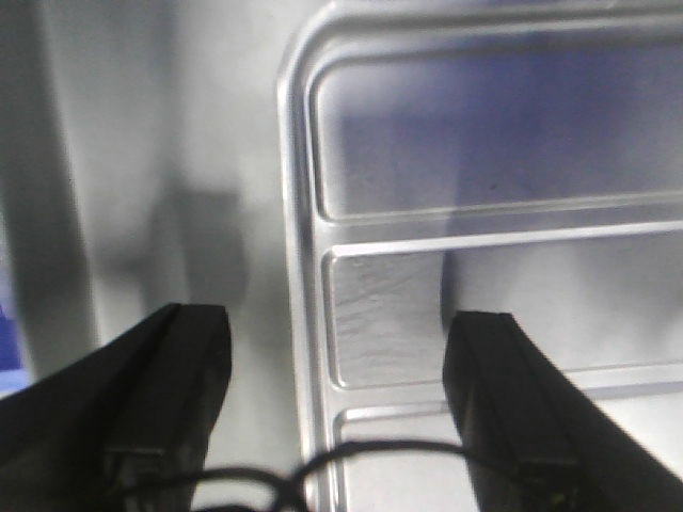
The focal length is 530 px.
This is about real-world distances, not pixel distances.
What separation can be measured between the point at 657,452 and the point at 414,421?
0.227 ft

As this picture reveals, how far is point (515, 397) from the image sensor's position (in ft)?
0.291

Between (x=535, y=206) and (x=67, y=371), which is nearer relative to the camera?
(x=67, y=371)

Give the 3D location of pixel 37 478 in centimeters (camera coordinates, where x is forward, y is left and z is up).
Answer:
(6.4, 3.5, -3.0)

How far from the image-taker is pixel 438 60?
120mm

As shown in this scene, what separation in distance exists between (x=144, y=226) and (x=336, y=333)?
0.055 meters

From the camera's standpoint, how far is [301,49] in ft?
0.385

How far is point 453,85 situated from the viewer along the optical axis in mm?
121

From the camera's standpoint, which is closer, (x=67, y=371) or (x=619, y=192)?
(x=67, y=371)

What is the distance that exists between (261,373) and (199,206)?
0.048 metres

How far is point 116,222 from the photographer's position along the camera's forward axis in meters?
0.130

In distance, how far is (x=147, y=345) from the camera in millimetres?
98

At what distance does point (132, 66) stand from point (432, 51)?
0.227 ft

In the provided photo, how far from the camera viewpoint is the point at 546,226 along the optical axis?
0.429ft

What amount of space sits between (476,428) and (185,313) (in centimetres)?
6.3

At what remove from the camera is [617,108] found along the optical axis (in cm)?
12.4

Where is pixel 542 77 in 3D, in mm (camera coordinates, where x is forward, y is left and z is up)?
(122, -49, 36)

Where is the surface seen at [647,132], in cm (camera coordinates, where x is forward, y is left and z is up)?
(12.5, -7.5, 2.3)

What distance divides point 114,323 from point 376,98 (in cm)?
8.7

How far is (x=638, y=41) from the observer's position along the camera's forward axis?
0.120m

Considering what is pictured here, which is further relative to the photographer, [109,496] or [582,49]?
[582,49]
